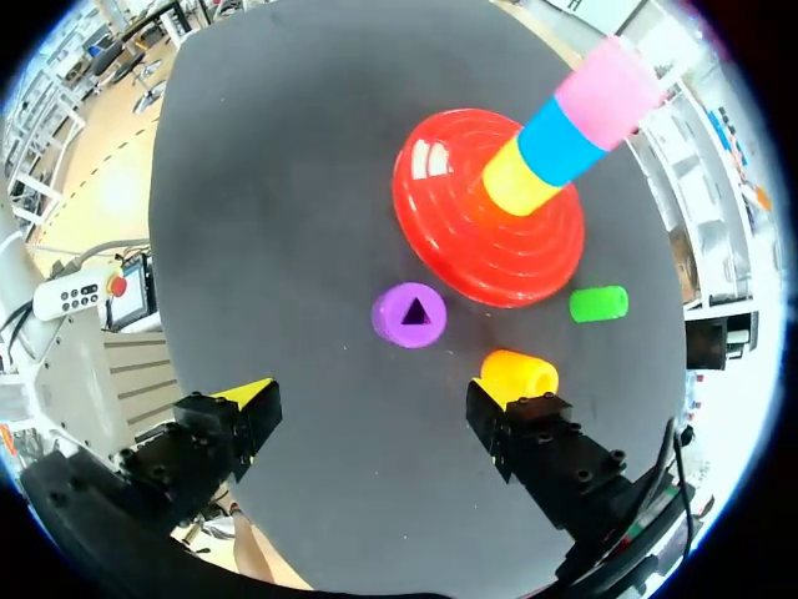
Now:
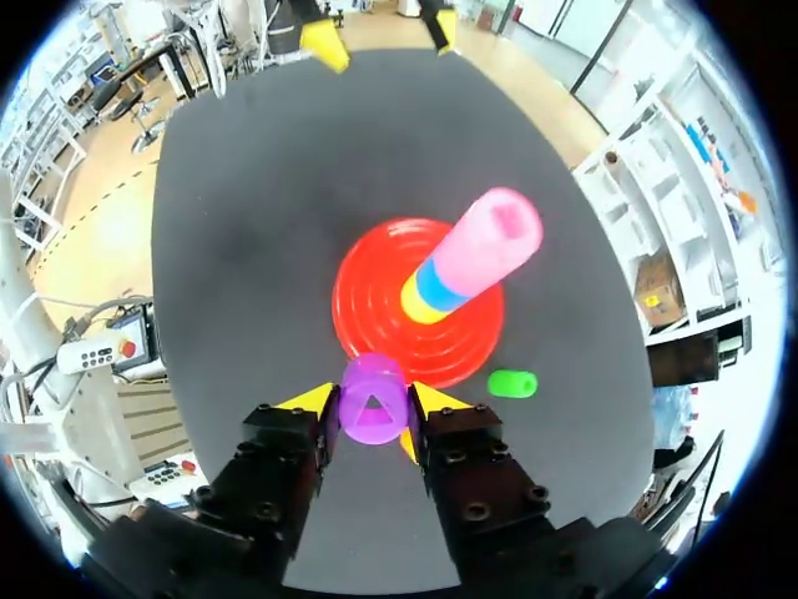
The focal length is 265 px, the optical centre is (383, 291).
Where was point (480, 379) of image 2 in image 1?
[561, 300]
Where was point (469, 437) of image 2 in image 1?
on the gripper
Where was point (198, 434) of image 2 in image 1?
[190, 378]
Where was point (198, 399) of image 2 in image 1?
[192, 325]
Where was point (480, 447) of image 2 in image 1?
on the gripper
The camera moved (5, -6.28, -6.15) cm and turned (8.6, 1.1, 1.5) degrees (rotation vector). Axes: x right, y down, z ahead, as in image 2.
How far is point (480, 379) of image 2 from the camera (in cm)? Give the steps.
In image 1: (561, 300)
Lens distortion: too large to triangulate
Depth by eye ≈ 25.0 cm
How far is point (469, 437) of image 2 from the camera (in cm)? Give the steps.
In image 1: it moves with the camera, so can't triangulate
Depth by eye ≈ 7.3 cm
